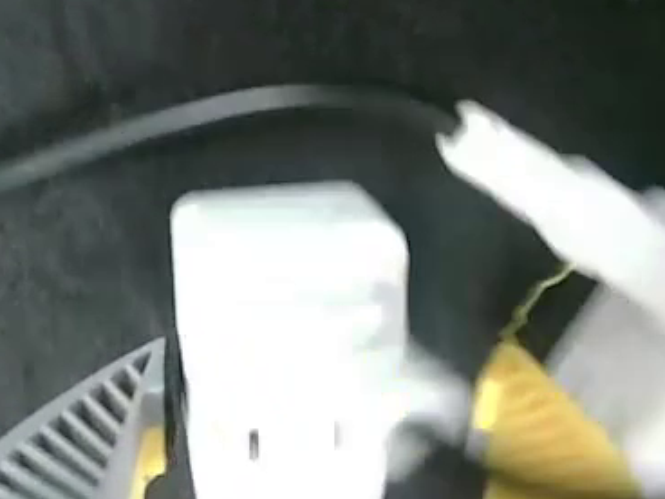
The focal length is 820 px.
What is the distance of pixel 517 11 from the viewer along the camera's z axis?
0.363 feet

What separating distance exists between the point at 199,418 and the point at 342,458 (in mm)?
20

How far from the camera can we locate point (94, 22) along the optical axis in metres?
0.104

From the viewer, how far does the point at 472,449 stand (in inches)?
4.23

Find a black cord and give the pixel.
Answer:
[22,167]

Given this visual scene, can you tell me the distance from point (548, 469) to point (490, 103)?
0.048 m

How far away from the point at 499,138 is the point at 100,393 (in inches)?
2.44

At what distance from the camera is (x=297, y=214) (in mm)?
104

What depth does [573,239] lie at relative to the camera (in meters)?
0.103

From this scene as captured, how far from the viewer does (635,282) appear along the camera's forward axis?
105mm

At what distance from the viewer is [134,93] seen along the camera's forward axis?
10.8 centimetres

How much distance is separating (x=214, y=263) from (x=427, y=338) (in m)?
0.044

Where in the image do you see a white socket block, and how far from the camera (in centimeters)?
[290,338], 10.4 centimeters

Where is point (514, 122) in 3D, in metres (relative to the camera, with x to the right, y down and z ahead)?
(0.025, -0.018, 0.117)

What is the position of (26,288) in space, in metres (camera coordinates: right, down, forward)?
(-0.046, 0.006, 0.120)

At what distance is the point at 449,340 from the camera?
0.432 ft

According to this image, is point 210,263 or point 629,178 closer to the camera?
point 210,263
